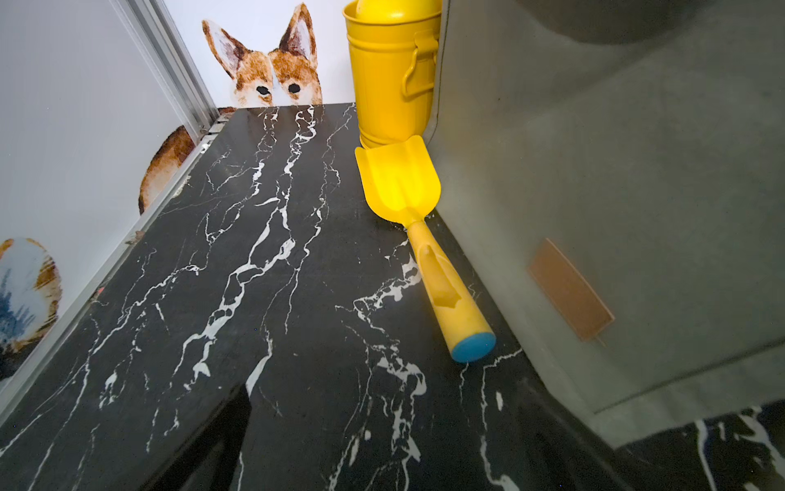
To bring the tool in line with the yellow scoop at (402, 185), nudge it right.
For the jaws to reach the yellow bucket at (391, 50), they need to travel 1 cm right, 12 cm up and 20 cm forward.
The gripper's remaining advance to be level with the yellow scoop at (402, 185) is 18 cm.
In the wrist view, the vertical jog that puts the tool tip in line with the yellow scoop at (402, 185) is 2 cm up.
